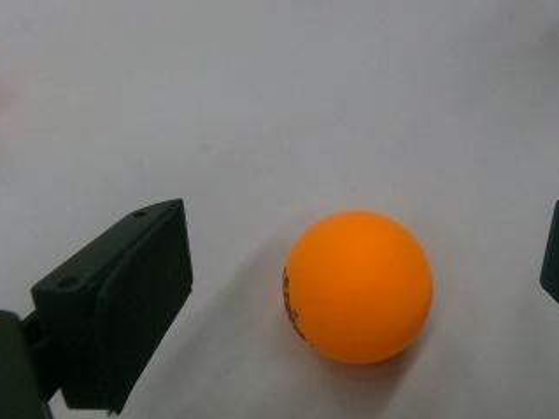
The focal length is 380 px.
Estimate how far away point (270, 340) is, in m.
0.113
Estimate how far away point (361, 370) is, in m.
0.111
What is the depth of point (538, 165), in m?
0.170
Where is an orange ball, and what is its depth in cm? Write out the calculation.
Position in the image: (358, 270)
Edges: (324, 352), (391, 219)
Apparent span = √((391 - 324)² + (352 - 219)²) = 149 px
Actual span ≈ 3.8 cm
Distance from the camera = focal length · actual span / apparent span = 380 · 3.8 / 149 = 9.7 cm
